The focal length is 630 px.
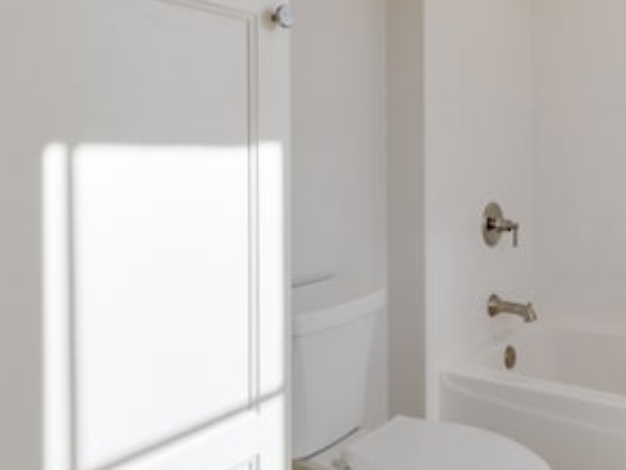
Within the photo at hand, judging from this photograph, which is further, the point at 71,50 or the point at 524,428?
the point at 524,428

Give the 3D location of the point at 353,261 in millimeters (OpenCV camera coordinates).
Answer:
(133, 78, 1954)

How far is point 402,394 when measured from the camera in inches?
81.9

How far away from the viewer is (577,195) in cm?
243

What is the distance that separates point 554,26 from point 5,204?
2.30 metres

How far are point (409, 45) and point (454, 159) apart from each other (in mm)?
414

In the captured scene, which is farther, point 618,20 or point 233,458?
point 618,20

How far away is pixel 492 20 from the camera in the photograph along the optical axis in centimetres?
226

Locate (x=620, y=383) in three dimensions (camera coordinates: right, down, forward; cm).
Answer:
(119, 58, 232)

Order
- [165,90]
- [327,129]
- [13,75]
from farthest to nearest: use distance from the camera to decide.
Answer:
[327,129] → [165,90] → [13,75]

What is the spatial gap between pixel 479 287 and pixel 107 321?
1664 millimetres

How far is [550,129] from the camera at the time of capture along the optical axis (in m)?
2.50

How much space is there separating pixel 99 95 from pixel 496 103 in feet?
5.96

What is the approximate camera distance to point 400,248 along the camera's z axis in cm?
203

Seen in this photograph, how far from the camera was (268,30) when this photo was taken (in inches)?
40.2

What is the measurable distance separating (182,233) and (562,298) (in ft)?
6.66

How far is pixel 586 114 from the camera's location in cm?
238

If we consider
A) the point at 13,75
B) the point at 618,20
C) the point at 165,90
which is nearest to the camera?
the point at 13,75

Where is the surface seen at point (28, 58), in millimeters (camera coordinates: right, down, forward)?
(-303, -197, 759)

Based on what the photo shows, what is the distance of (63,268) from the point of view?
0.80 metres

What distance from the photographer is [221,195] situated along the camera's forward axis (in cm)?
96

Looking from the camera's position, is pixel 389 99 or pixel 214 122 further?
pixel 389 99

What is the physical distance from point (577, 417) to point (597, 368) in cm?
68
